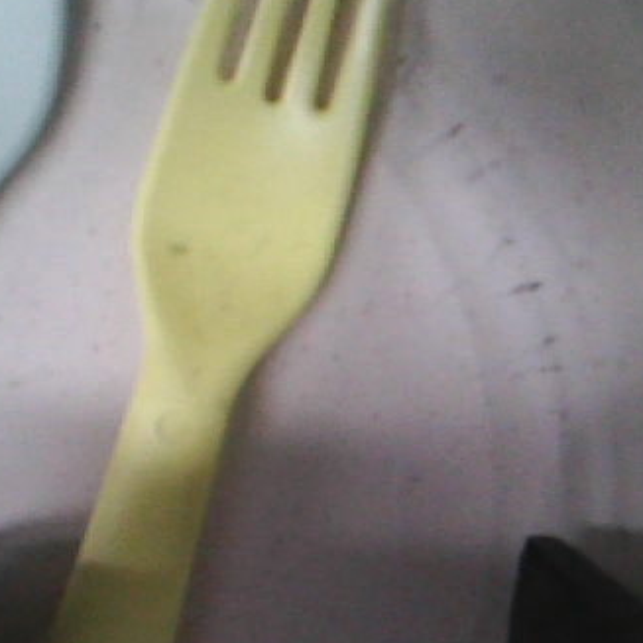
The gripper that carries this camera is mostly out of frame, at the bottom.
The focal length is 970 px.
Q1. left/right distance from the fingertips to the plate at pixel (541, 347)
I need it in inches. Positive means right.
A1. +1.2

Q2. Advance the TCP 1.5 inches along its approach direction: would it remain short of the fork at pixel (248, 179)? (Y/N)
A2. N

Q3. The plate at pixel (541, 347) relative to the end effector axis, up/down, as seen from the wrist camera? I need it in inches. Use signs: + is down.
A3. -1.2

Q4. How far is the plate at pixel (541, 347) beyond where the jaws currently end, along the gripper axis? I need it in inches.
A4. 0.4

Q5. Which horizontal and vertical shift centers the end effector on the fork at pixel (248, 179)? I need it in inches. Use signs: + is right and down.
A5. -0.1, -2.0

